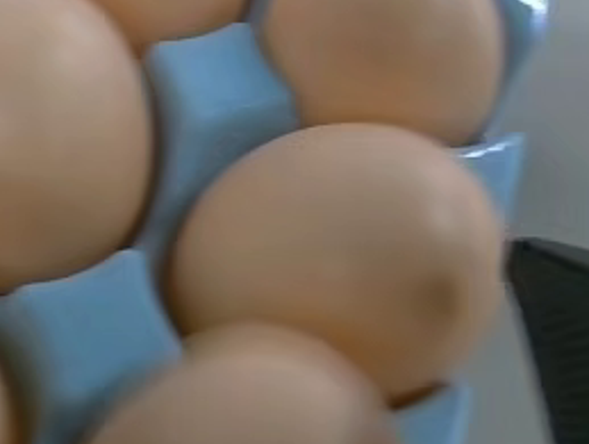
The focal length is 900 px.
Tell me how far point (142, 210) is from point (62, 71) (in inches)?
0.99

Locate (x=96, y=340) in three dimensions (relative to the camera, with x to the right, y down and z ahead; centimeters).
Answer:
(-2.5, 1.5, 10.9)

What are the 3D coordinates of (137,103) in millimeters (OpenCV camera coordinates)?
(-23, -17, 128)

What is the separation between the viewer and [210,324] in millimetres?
119

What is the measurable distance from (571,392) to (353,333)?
1.08 inches

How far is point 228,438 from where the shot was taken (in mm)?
90

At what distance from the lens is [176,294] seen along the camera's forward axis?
0.125 meters

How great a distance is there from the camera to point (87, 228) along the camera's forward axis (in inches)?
4.76

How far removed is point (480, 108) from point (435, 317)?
0.043 metres

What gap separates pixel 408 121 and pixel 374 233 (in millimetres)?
30

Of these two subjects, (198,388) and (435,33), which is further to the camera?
(435,33)

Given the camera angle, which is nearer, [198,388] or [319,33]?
[198,388]

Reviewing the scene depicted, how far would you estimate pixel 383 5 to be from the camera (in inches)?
5.33

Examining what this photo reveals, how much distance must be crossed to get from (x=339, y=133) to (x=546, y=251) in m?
0.033

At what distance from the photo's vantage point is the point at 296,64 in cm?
13.7

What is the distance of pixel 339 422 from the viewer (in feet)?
0.309

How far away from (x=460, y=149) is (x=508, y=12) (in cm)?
3.4

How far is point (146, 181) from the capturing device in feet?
0.431

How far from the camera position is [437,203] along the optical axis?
0.380ft

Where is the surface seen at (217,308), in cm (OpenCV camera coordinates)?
(-1.0, 1.1, 11.8)

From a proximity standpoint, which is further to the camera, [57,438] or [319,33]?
[319,33]
